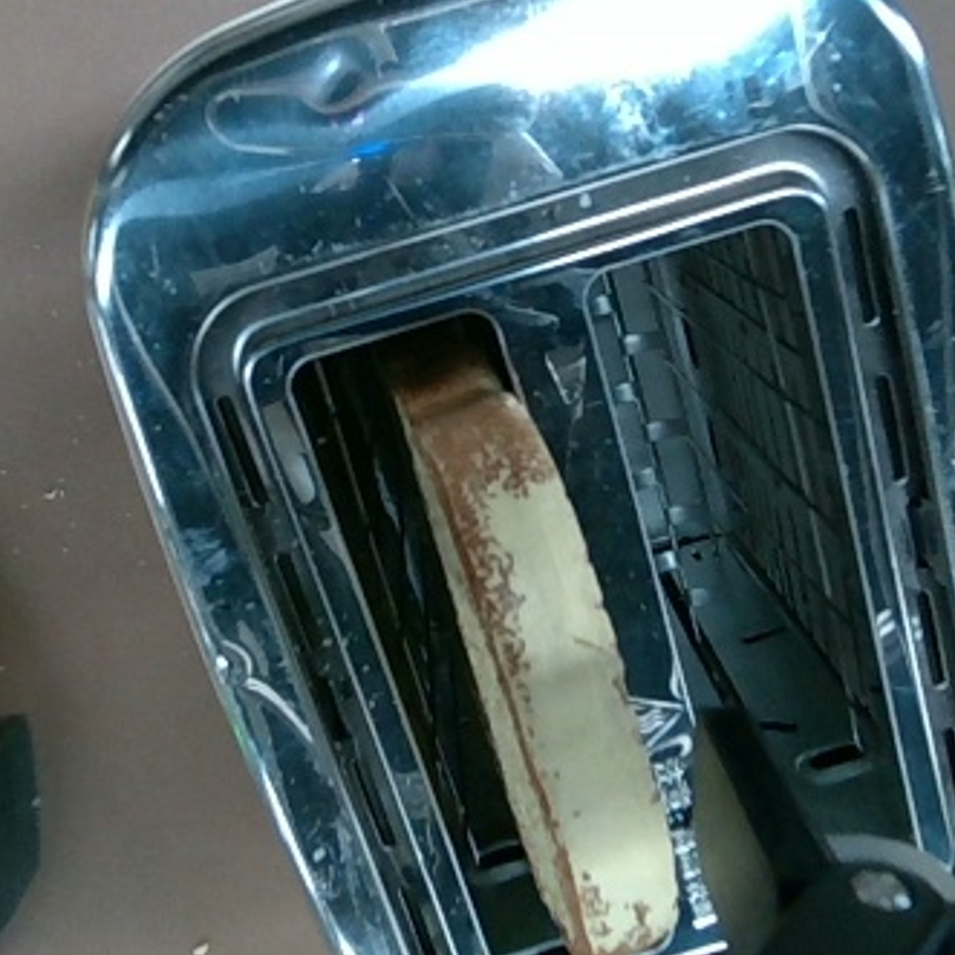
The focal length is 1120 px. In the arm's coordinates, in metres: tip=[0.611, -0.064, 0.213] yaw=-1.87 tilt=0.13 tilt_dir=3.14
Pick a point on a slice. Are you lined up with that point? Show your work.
Slice: pixel (543, 659)
Spot straight below the gripper: (369, 600)
Offset right in the picture ≈ 0.026 m
Offset up in the picture ≈ 0.009 m (measured parallel to the ground, though from here the point appears below the landing spot)
Picture right, in the arm's axes = (cos(yaw), sin(yaw)) = (cos(-1.87), sin(-1.87)) = (-0.295, -0.956)
Picture up, in the arm's axes = (-sin(yaw), cos(yaw)) = (0.956, -0.295)
Move = offset right · picture right + offset up · picture up = 0.026 · (-0.295, -0.956) + 0.009 · (0.956, -0.295) = (0.001, -0.028) m
Target = tip + move = (0.611, -0.064) + (0.001, -0.028) = (0.612, -0.092) m
Length of the move = √(0.001² + (-0.028)²) = 0.028 m
Lined up (within 0.02 m)? 0.028 ≥ 0.02, so no
